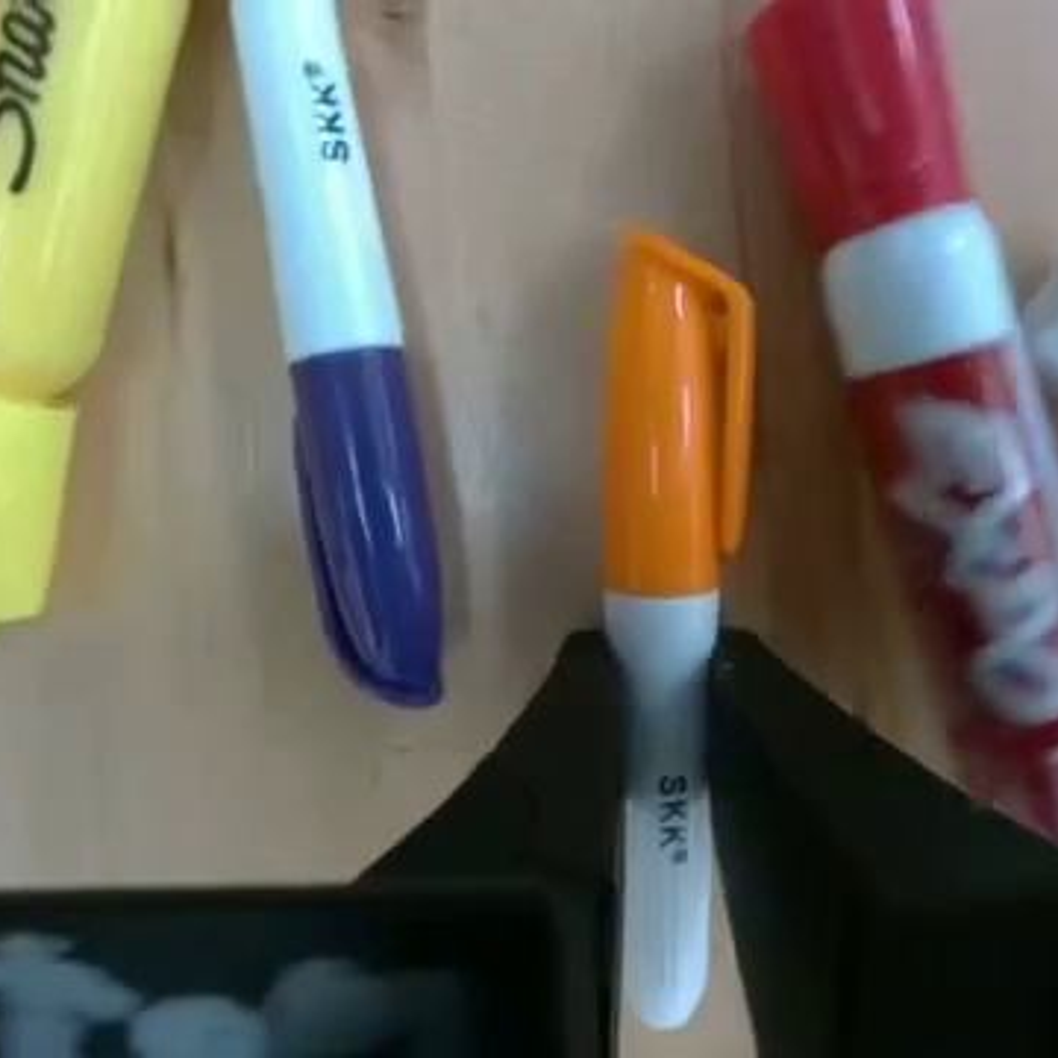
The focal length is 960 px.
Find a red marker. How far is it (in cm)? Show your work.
Pixel: (844, 54)
Opposite edges: (869, 455), (1042, 407)
Size in the image = sqrt((1042 - 869)^2 + (455 - 407)^2) = 180 px
True size: about 1.6 cm
Depth = focal length * true size / size in the image = 960 * 1.6 / 180 = 8.5 cm
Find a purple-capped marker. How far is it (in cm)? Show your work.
Pixel: (342, 324)
Opposite edges: (291, 359), (401, 342)
Size in the image = sqrt((401 - 291)^2 + (359 - 342)^2) = 111 px
True size: about 1.1 cm
Depth = focal length * true size / size in the image = 960 * 1.1 / 111 = 9.5 cm
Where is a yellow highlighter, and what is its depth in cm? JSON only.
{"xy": [74, 60], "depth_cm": 8.6}
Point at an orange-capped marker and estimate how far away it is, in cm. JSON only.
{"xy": [683, 371], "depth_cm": 8.9}
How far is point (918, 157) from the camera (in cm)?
8.6
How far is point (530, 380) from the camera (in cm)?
10.2
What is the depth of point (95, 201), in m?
0.090
